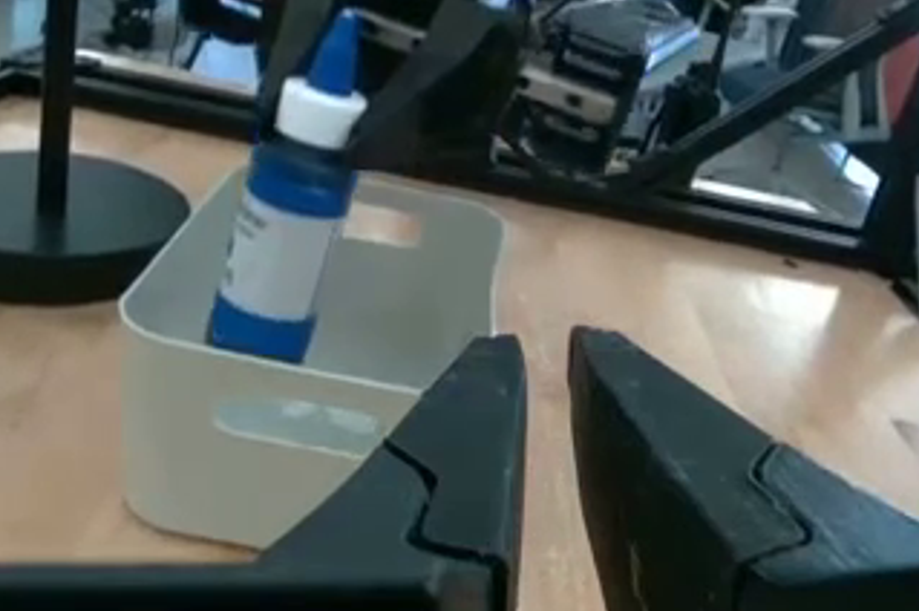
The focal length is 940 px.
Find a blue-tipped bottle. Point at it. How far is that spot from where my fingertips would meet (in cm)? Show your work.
Where the fingertips would meet: at (537, 356), depth ~ 11.0 cm
Blue-tipped bottle: at (301, 183), depth ~ 28.8 cm
Forward = object depth - fingertip depth = 28.8 - 11.0 = 17.8 cm
Right of the fingertips ~ -5.6 cm
Down from the fingertips ~ -2.2 cm
Distance = sqrt(forward**2 + right**2 + down**2) = sqrt(17.8**2 + (-5.6)**2 + (-2.2)**2) = 18.8 cm
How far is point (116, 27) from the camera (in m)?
3.268
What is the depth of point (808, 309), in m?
0.660
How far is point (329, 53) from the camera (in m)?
0.285
